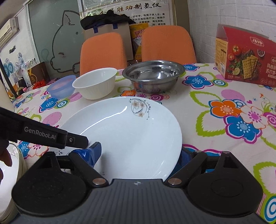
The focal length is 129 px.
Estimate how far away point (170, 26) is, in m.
0.729
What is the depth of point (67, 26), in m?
1.068
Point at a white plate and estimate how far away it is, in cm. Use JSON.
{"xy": [129, 134], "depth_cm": 16.9}
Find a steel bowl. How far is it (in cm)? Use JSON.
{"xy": [153, 76], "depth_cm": 31.5}
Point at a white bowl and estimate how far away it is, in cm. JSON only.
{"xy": [94, 85], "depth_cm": 25.0}
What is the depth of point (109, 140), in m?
0.167
